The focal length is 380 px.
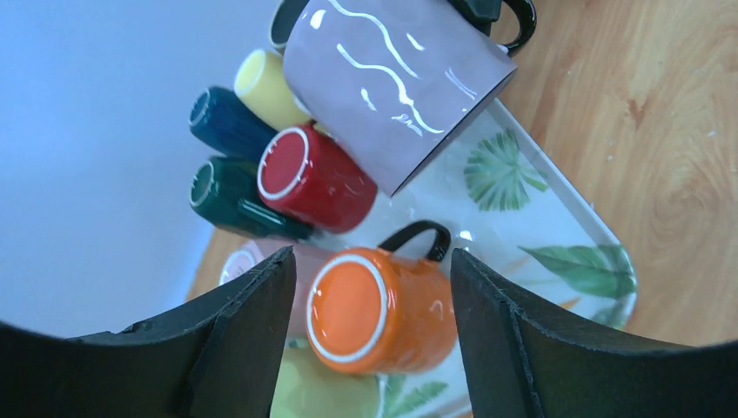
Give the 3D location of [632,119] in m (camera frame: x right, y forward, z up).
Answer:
(0.177, 0.258, 0.064)

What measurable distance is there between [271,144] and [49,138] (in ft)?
0.970

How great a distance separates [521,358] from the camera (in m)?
0.080

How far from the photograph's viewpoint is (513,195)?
0.290 metres

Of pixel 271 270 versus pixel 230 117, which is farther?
pixel 230 117

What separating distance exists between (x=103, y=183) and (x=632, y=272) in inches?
22.55

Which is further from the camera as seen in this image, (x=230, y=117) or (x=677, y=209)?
(x=230, y=117)

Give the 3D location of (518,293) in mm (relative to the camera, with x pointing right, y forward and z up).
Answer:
(38, 101, -22)

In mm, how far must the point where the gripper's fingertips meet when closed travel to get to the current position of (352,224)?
227

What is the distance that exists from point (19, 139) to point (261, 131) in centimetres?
26.5

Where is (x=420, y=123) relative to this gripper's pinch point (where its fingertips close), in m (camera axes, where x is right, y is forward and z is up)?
(0.020, 0.007, 0.055)

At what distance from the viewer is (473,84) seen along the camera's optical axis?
0.150m

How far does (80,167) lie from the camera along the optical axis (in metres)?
0.462

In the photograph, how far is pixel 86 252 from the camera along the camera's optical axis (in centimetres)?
48.6

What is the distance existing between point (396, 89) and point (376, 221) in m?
0.218

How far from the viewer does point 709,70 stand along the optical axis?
0.782 feet

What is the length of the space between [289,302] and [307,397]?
154 mm

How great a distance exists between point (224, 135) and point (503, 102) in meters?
0.314

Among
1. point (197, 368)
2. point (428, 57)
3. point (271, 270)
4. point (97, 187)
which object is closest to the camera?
point (197, 368)

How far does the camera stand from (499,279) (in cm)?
11.2

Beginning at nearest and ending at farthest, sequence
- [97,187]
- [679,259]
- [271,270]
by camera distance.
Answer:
[271,270], [679,259], [97,187]

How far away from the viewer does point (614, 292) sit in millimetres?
231

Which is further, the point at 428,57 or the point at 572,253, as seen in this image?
the point at 572,253

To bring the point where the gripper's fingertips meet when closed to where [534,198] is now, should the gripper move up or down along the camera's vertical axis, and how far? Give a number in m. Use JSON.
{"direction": "up", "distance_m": 0.028}

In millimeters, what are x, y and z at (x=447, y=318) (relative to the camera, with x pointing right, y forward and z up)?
(52, 271, -76)

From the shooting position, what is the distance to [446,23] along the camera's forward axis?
15.7 centimetres

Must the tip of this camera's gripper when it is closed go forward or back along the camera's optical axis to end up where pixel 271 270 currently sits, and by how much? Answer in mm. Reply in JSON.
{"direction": "back", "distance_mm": 35}
